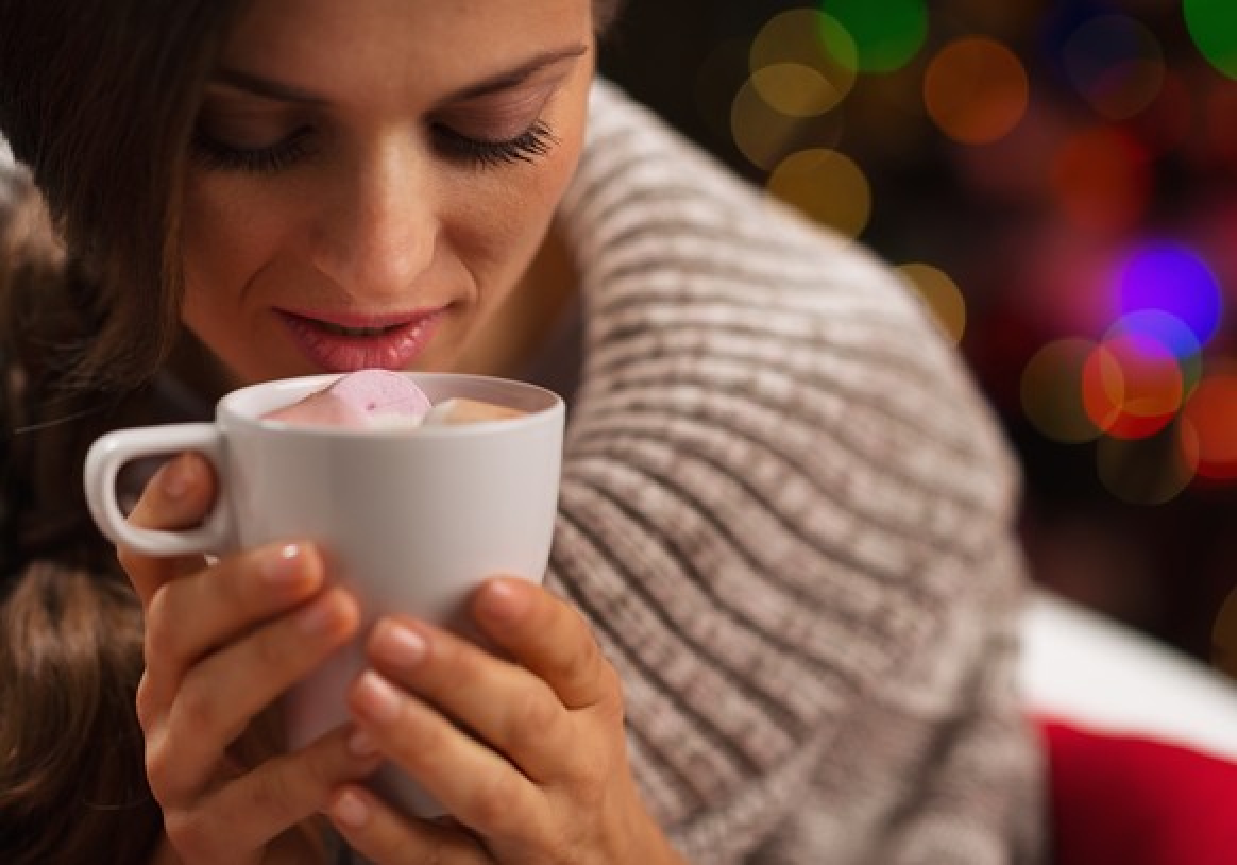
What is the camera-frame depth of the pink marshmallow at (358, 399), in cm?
48.7
